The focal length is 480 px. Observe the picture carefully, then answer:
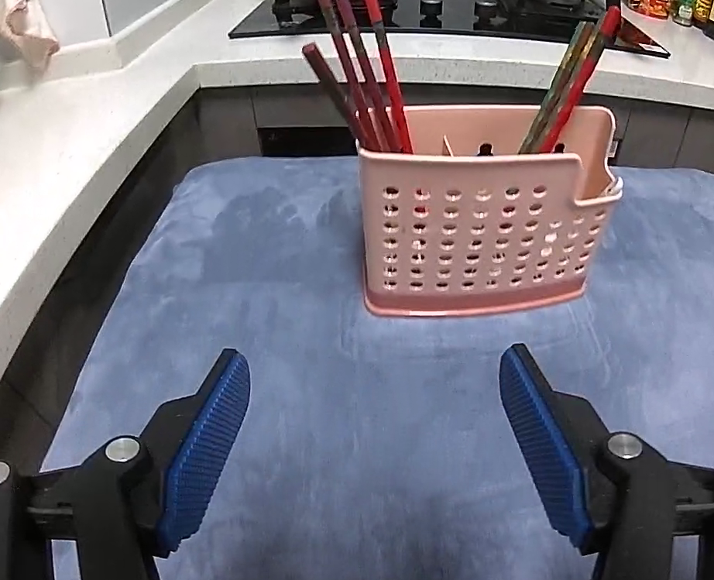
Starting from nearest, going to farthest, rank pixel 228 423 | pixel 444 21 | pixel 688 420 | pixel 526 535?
pixel 228 423 → pixel 526 535 → pixel 688 420 → pixel 444 21

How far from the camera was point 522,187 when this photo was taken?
278mm

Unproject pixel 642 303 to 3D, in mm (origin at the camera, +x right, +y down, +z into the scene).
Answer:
(246, 19, 360)

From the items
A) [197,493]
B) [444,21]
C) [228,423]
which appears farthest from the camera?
[444,21]

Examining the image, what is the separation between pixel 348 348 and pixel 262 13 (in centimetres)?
69.9

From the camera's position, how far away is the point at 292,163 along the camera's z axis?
0.517 meters

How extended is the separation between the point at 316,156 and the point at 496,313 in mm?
478

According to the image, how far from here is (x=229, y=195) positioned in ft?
1.573

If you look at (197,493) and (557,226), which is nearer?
(197,493)

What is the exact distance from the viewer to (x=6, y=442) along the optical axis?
0.319 meters

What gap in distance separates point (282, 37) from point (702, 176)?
648 mm

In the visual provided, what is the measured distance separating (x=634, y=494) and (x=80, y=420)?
36.6 cm

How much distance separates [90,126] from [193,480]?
567 mm

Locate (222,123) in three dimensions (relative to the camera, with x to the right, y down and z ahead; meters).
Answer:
(-0.217, -0.260, 0.705)

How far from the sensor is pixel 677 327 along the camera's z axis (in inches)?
13.38

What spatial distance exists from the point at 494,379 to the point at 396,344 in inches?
3.03

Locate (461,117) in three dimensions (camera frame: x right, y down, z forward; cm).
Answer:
(7.3, -11.8, 30.7)

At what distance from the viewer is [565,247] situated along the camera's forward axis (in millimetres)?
330

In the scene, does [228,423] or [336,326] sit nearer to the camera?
[228,423]

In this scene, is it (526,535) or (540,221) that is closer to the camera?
(526,535)

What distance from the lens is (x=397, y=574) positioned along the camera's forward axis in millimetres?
245

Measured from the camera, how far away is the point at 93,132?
19.36 inches

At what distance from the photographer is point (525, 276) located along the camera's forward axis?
343 mm
